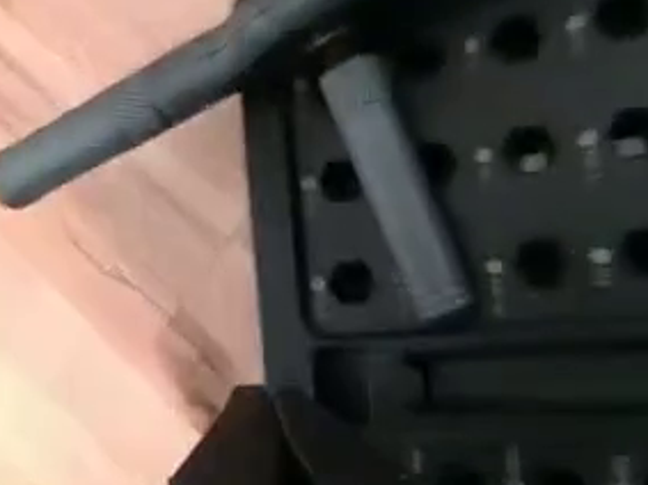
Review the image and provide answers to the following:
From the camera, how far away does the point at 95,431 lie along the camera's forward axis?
161 mm

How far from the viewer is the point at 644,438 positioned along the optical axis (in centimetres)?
11.3

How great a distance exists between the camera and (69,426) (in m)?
0.163

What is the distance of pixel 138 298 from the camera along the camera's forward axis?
159 millimetres

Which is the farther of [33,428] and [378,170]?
[33,428]

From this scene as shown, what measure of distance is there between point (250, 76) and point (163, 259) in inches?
1.91

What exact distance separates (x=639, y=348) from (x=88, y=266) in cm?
11.1

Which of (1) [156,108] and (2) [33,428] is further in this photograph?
(2) [33,428]

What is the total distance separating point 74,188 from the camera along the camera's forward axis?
166mm

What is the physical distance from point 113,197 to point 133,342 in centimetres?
3.3

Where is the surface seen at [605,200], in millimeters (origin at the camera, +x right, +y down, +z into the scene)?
(40, -6, 117)

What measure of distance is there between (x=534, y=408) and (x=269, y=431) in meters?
0.051

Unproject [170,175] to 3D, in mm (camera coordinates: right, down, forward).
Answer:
(-33, -14, 158)

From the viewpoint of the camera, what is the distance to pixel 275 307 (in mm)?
131

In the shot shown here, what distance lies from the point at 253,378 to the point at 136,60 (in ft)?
0.243

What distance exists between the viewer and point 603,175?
0.384ft

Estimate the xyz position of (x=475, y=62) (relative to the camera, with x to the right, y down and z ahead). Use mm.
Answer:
(23, -28, 124)

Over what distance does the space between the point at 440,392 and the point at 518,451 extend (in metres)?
0.015

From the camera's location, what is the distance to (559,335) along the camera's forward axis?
0.116 metres

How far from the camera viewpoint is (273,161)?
0.133 m
